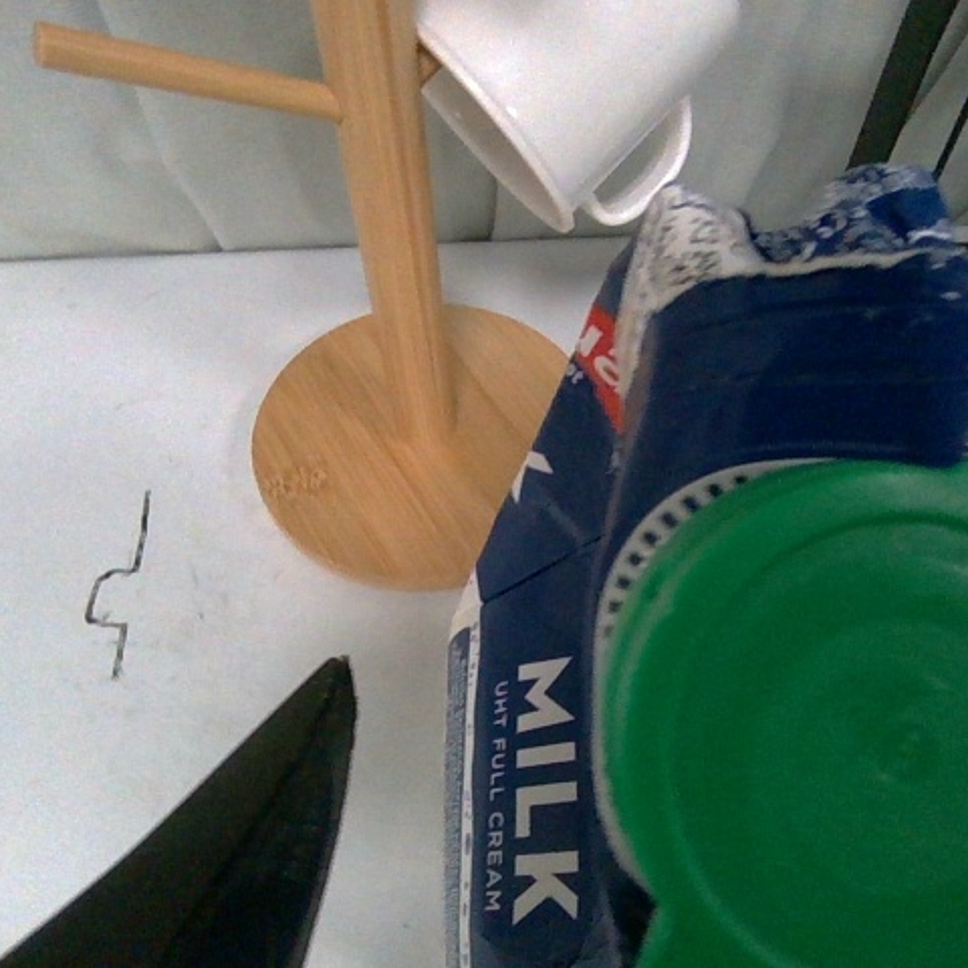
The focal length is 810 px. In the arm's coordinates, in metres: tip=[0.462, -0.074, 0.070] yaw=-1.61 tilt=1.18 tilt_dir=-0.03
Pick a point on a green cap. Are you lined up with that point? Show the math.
Green cap: pixel (876, 706)
Going straight down, the gripper lands at: (572, 665)
Offset right in the image ≈ 0.013 m
Offset up in the image ≈ -0.026 m
Image right, in the arm's axes = (cos(yaw), sin(yaw)) = (cos(-1.61), sin(-1.61)) = (-0.039, -0.999)
Image up, in the arm's axes = (-sin(yaw), cos(yaw)) = (0.999, -0.039)
Move = offset right * image right + offset up * image up = 0.013 * (-0.039, -0.999) + (-0.026) * (0.999, -0.039) = (-0.026, -0.012) m
Goal = tip + move = (0.462, -0.074) + (-0.026, -0.012) = (0.436, -0.086) m
Length of the move = sqrt((-0.026)^2 + (-0.012)^2) = 0.029 m
Lined up (within 0.02 m)? 0.029 >= 0.02, so no
